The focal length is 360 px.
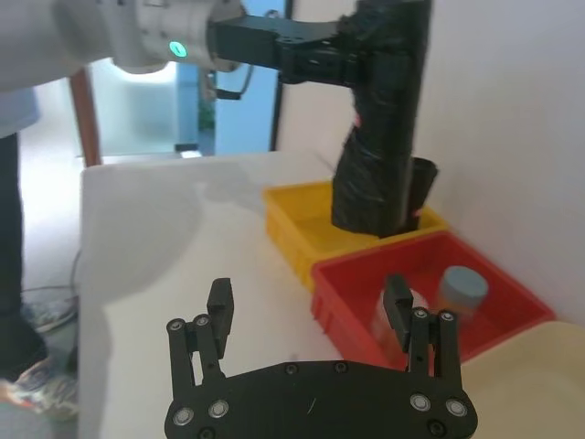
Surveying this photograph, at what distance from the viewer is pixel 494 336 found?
0.454 meters

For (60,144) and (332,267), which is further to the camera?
(60,144)

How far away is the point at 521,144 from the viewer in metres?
0.439

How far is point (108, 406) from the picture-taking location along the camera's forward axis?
0.340 metres

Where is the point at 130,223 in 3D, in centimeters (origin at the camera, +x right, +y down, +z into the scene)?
(-25.9, 0.7, 56.4)

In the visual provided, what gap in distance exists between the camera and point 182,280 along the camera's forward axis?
1.579ft

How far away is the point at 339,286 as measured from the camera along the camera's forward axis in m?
0.466

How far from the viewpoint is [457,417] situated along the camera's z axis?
98 mm

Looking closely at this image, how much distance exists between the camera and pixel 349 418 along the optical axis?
98mm

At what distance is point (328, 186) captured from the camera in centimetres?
61.7

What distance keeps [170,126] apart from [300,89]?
66.39 inches

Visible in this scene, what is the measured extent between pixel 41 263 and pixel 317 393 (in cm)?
185.1

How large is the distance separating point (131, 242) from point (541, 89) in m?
0.570

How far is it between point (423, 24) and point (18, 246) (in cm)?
112.8

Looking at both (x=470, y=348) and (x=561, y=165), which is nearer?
(x=561, y=165)

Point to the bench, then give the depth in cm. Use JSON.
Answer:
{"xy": [164, 237], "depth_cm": 54.7}

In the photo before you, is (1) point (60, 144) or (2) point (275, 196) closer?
(2) point (275, 196)

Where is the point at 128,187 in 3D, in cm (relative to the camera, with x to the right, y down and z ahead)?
(-29.7, -5.5, 64.1)
